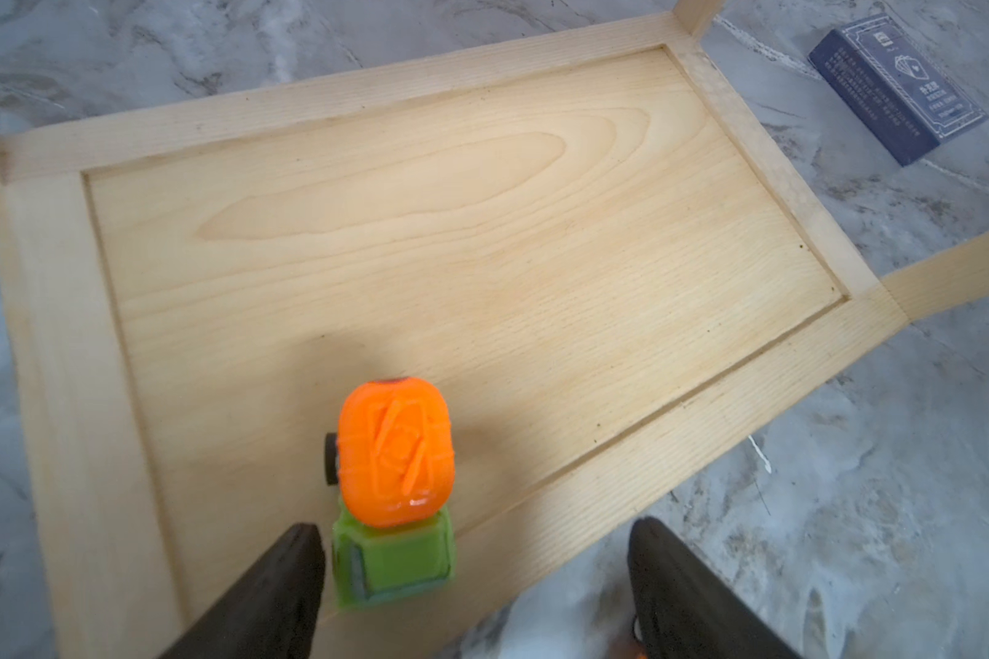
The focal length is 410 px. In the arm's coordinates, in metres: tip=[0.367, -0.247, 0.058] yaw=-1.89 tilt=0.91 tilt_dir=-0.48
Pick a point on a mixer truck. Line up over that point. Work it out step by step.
Mixer truck: pixel (392, 473)
Going straight down, the gripper lands at: (456, 534)
Error right in the picture ~ -0.019 m
Error up in the picture ~ 0.013 m
Picture right, in the arm's axes = (cos(yaw), sin(yaw)) = (cos(-1.89), sin(-1.89)) = (-0.314, -0.949)
Picture up, in the arm's axes = (-sin(yaw), cos(yaw)) = (0.949, -0.314)
Move = error right * picture right + error up * picture up = -0.019 * (-0.314, -0.949) + 0.013 * (0.949, -0.314) = (0.018, 0.014) m
Target = tip + move = (0.367, -0.247) + (0.018, 0.014) = (0.385, -0.233) m
Distance to move = sqrt(0.018**2 + 0.014**2) = 0.023 m
Lined up already (within 0.02 m)? 0.023 >= 0.02, so no
